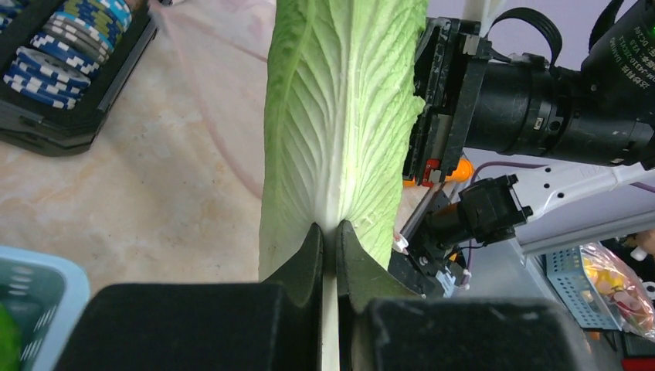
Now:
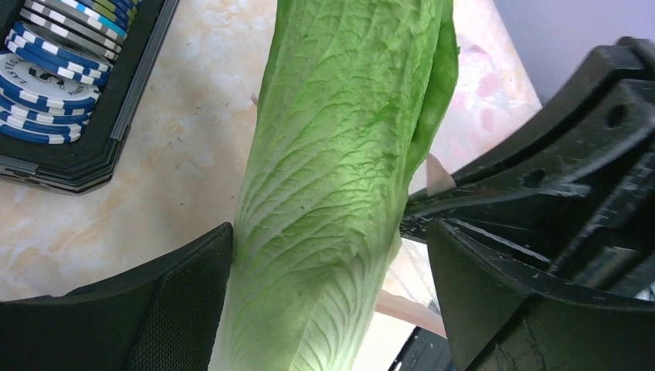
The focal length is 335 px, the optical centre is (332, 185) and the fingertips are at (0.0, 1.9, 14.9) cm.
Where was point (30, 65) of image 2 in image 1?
[46, 57]
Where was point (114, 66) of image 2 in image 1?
[103, 67]
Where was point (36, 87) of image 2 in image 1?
[50, 68]
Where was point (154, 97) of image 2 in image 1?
[125, 104]
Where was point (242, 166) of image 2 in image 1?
[193, 162]
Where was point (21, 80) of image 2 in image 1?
[40, 62]
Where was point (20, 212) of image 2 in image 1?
[10, 171]
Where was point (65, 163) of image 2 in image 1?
[62, 120]
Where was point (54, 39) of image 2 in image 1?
[66, 42]
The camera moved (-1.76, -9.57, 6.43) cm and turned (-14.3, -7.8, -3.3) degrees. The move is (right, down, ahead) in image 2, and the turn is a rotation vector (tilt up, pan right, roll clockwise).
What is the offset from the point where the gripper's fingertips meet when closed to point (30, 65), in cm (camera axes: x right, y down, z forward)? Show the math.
In image 1: (46, 57)
Lens distortion: small
With the camera's turn undone = (46, 57) rotated by (14.3, 7.8, 3.3) degrees = (95, -47)
Parallax in y = -47 - 65 = -112 px
Pixels from centre = -47 - 185 = -232 px
Depth = (focal length × move down - pixels from centre × move ahead) / parallax = (335 × (-9.57) - (-232) × 6.43) / (-112) = (-3205.95 - (-1491.76)) / (-112) = -1714.19 / (-112) = 15.3 cm
Right of the camera ≈ -14.0 cm
Down from the camera ≈ -5.6 cm
From the fingertips = (right, down, depth) - fingertips = (-14.0, -5.6, 15.3) - (0.0, 1.9, 14.9) = (-14.0, -7.5, 0.4) cm
Between the fingers? no
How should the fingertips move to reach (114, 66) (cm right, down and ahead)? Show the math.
In image 1: (103, 67)
Lens distortion: small
With the camera's turn undone = (103, 67) rotated by (14.3, 7.8, 3.3) degrees = (150, -36)
Parallax in y = -36 - 66 = -102 px
Pixels from centre = -36 - 185 = -221 px
Depth = (focal length × move down - pixels from centre × move ahead) / parallax = (335 × (-9.57) - (-221) × 6.43) / (-102) = (-3205.95 - (-1421.03)) / (-102) = -1784.92 / (-102) = 17.5 cm
Right of the camera ≈ -11.6 cm
Down from the camera ≈ -6.3 cm
From the fingertips = (right, down, depth) - fingertips = (-11.6, -6.3, 17.5) - (0.0, 1.9, 14.9) = (-11.6, -8.2, 2.6) cm
Between the fingers? no
